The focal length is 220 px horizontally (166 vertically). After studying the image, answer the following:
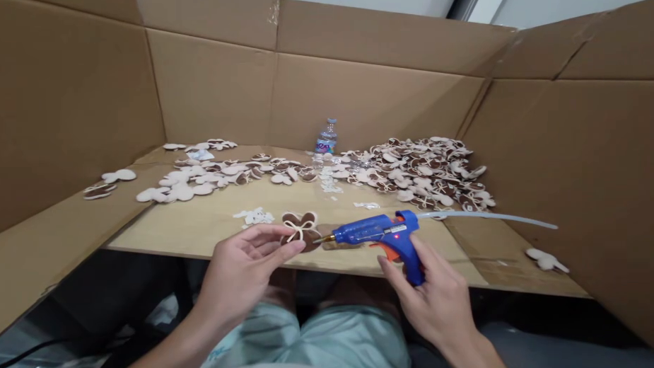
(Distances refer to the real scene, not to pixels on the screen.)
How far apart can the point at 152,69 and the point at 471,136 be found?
3.446ft

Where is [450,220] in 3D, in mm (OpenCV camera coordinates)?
(300, 113, 590)

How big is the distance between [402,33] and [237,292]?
911mm

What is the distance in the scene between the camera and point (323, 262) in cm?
41.2

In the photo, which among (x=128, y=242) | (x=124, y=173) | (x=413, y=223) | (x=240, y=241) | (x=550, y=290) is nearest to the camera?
(x=240, y=241)

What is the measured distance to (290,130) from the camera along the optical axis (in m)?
0.836

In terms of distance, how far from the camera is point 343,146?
870mm

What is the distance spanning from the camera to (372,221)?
0.273 metres

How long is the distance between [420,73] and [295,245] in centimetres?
82.7

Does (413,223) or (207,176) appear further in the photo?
(207,176)

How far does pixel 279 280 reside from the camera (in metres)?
0.496

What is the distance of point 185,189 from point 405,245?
478mm

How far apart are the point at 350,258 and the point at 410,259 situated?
0.173 m

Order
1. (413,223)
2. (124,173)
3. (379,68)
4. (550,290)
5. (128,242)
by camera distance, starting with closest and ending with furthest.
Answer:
1. (413,223)
2. (128,242)
3. (550,290)
4. (124,173)
5. (379,68)

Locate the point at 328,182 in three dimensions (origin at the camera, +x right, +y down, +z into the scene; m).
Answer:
(0.002, -0.010, 0.675)

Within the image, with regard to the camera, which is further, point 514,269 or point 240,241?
point 514,269

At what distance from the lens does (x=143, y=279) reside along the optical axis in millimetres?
825

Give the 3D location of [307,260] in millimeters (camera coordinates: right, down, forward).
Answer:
(-35, 169, 409)

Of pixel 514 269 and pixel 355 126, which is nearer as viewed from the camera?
pixel 514 269

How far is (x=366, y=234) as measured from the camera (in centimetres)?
26.7

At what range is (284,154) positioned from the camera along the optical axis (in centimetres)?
82.2

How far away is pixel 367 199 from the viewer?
0.617 meters

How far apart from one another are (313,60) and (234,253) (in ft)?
2.557
